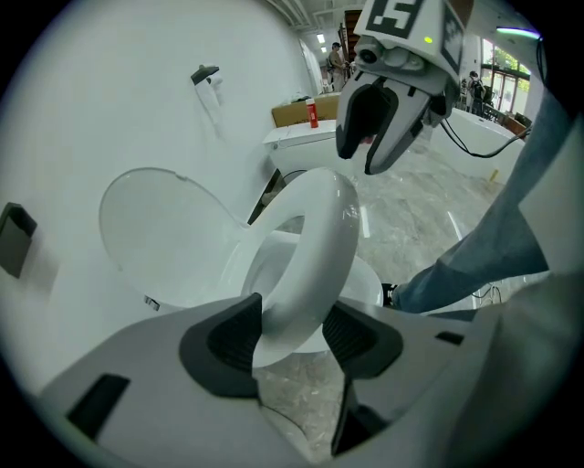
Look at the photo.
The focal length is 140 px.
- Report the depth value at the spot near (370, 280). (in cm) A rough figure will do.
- About 32 centimeters
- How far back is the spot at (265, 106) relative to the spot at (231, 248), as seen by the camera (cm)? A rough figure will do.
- About 65 centimeters
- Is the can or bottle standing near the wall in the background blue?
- No, the can or bottle near the wall is red.
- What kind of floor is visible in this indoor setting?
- The floor is a shiny grey surface with a marble-like pattern.
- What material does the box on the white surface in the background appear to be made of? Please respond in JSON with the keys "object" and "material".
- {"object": "box", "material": "cardboard"}
